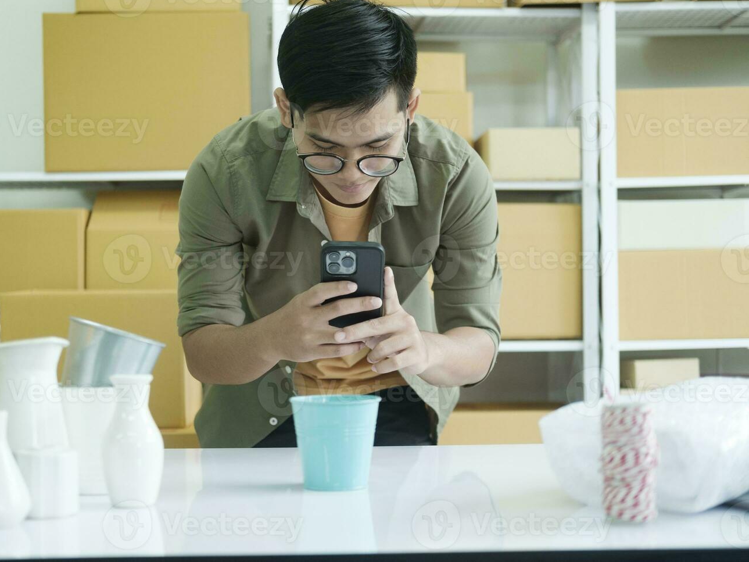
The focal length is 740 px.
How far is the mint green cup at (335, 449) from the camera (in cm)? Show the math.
Opposite edges: (335, 395), (335, 492)
Physical size: about 10.0 cm
Apparent size = 492 - 395 = 97 px
Distance = focal length * physical size / apparent size = 740 * 10.0 / 97 = 76.3 cm
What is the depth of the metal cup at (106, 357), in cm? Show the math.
Opposite edges: (66, 349), (162, 349)
Physical size: about 9.7 cm
Apparent size = 162 - 66 = 96 px
Distance = focal length * physical size / apparent size = 740 * 9.7 / 96 = 74.8 cm
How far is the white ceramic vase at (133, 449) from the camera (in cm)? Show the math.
Opposite edges: (134, 374), (133, 508)
Physical size: about 12.5 cm
Apparent size = sqrt((134 - 133)^2 + (508 - 374)^2) = 134 px
Distance = focal length * physical size / apparent size = 740 * 12.5 / 134 = 69.0 cm
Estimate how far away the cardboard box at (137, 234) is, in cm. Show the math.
Opposite edges: (132, 191), (132, 289)
Physical size: about 26.1 cm
Apparent size = 289 - 191 = 98 px
Distance = focal length * physical size / apparent size = 740 * 26.1 / 98 = 197.1 cm
